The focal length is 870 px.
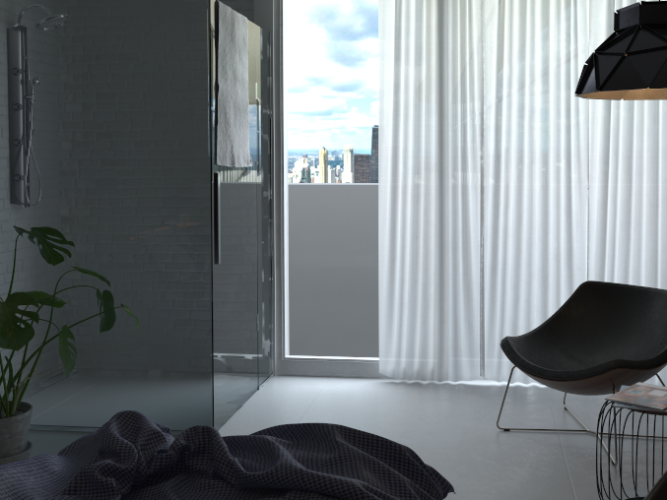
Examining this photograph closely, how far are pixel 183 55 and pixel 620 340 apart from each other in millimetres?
2568

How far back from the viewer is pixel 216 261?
4255 millimetres

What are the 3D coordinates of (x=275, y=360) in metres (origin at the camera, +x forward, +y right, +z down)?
(5.43, -0.35, 0.68)

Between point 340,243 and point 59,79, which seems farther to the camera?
point 340,243

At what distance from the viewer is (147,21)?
13.6 feet

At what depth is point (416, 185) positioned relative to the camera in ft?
16.7

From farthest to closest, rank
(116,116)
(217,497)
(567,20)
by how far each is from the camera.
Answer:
(567,20), (116,116), (217,497)

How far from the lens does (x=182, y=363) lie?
14.0 feet

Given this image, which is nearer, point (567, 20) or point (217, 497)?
point (217, 497)

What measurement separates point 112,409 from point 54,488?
2242 millimetres

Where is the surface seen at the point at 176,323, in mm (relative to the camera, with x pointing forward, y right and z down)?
(4260, -752, 350)

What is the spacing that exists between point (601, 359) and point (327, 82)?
2.30 meters

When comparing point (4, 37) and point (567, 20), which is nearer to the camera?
point (4, 37)

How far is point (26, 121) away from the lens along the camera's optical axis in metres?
4.29

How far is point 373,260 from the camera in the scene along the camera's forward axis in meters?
5.33

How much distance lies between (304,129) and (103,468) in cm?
345

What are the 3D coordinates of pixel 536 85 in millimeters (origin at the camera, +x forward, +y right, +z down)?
(4971, 1181, -960)

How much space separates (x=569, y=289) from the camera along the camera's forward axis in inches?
197

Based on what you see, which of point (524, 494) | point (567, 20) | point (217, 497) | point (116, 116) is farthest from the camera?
point (567, 20)

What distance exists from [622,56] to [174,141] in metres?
2.16

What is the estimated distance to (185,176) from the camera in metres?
4.18

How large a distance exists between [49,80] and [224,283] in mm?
1302

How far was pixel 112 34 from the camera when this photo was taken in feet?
13.7
